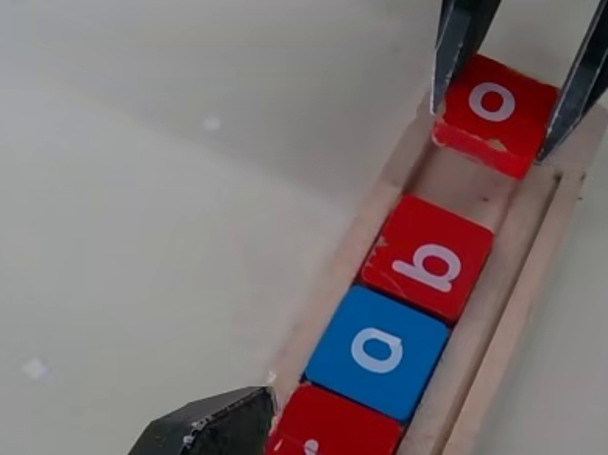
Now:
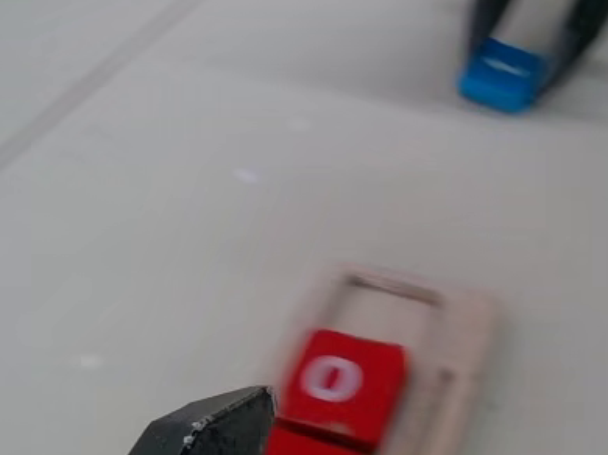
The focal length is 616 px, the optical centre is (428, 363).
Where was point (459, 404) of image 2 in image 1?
[567, 198]
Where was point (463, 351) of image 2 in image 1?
[573, 152]
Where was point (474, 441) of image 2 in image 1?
[577, 232]
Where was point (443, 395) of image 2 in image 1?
[554, 188]
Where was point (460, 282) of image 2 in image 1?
hidden
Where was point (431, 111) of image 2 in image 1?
out of view
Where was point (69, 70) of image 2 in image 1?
out of view
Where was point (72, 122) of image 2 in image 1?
out of view
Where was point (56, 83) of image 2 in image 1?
out of view
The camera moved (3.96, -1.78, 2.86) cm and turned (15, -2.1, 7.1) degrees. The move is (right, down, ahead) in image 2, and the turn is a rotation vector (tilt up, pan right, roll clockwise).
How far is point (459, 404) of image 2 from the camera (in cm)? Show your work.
In image 1: (567, 198)
Lens distortion: small
Without the rotation = (567, 198) rotated by (-15, 2.1, -7.1) degrees = (574, 345)
Parallax in x = 574 − 459 = 115 px
Pixels from centre = 574 − 428 = 146 px
Depth = (focal length × move right − pixels from centre × move ahead) / parallax = (616 × 3.96 − 146 × 2.86) / 115 = (2439.36 − 417.56) / 115 = 2021.8 / 115 = 17.6 cm
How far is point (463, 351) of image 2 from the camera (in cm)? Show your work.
In image 1: (573, 152)
Lens distortion: small
Without the rotation = (573, 152) rotated by (-15, 2.1, -7.1) degrees = (572, 303)
Parallax in x = 572 − 463 = 109 px
Pixels from centre = 572 − 428 = 144 px
Depth = (focal length × move right − pixels from centre × move ahead) / parallax = (616 × 3.96 − 144 × 2.86) / 109 = (2439.36 − 411.84) / 109 = 2027.52 / 109 = 18.6 cm
